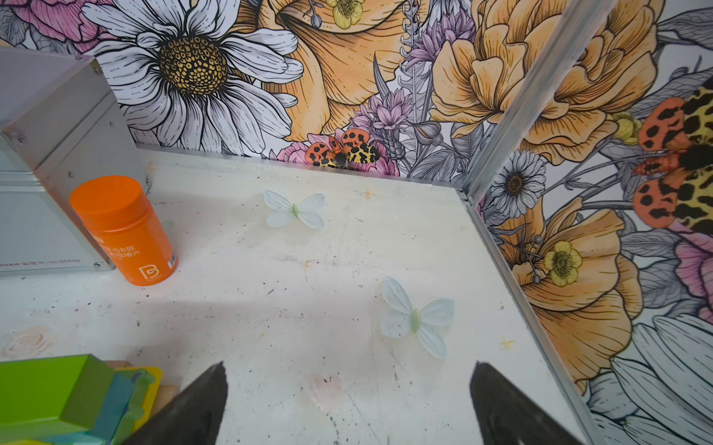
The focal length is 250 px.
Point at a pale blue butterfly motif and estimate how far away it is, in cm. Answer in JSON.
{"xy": [308, 210], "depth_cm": 41.7}
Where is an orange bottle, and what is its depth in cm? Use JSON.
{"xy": [110, 203], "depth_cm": 22.0}
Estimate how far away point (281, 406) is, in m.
0.24
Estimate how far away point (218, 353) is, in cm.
25.7
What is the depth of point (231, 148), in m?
0.50
